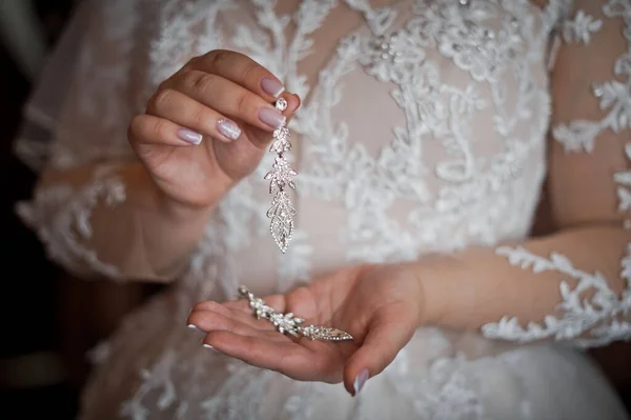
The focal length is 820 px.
1. What's the distance from my viewpoint to point (x=203, y=175)?
Its depth is about 0.592 meters.
2. What's the distance from my viewpoint to the dangling earring located at (x=279, y=184)?
Its depth is about 0.490 meters.
3. What's the distance from my viewpoint to point (x=323, y=200)?
Its depth is about 0.706 meters.
4. What's the distance from my viewpoint to point (x=249, y=97)?
Its depth is about 0.496 meters.
5. What's the distance from my viewpoint to point (x=393, y=100)?
Its depth is about 0.614 meters.
6. Tell me how far it is between point (x=393, y=100) and the dangling earring located at (x=279, y=184).
Close to 0.162 meters.
